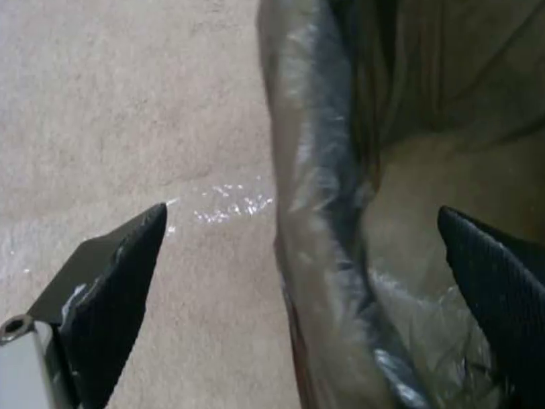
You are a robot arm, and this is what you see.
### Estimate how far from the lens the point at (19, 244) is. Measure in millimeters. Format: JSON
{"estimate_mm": 299}

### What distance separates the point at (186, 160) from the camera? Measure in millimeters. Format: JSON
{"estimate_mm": 344}

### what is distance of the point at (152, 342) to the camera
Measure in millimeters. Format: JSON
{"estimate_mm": 280}

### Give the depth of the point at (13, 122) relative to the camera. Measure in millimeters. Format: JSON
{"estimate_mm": 346}

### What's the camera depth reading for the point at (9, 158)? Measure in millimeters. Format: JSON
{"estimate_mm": 331}

